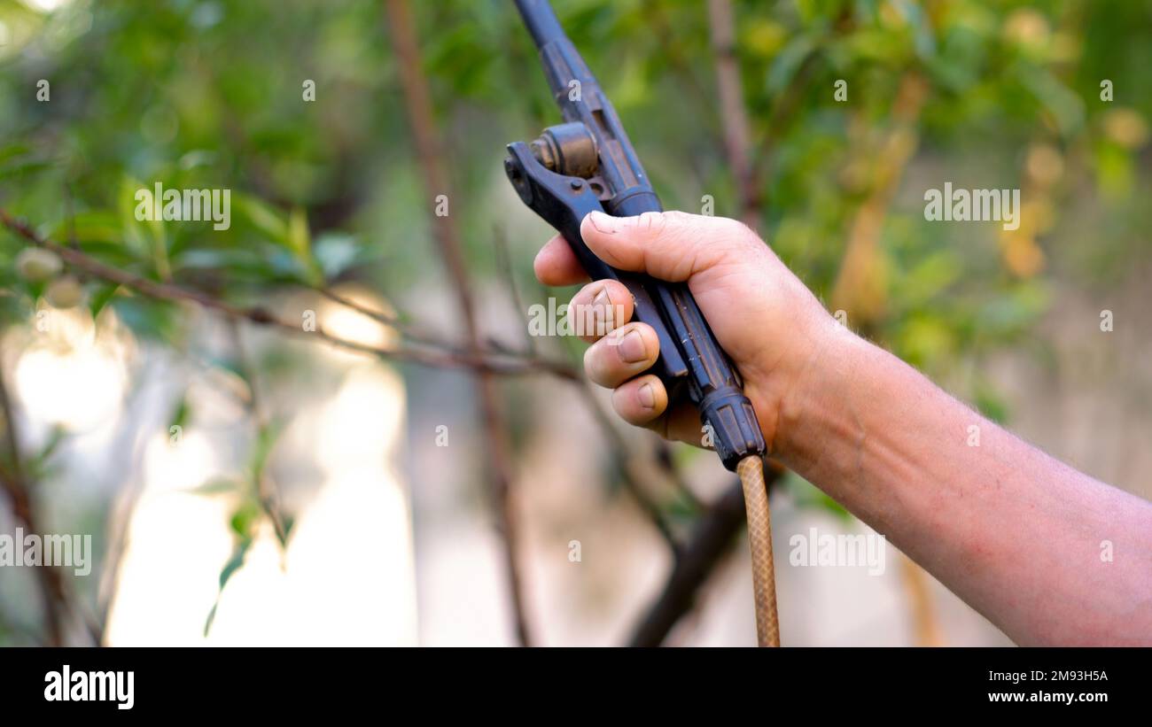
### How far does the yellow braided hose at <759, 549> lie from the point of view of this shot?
about 0.59 m

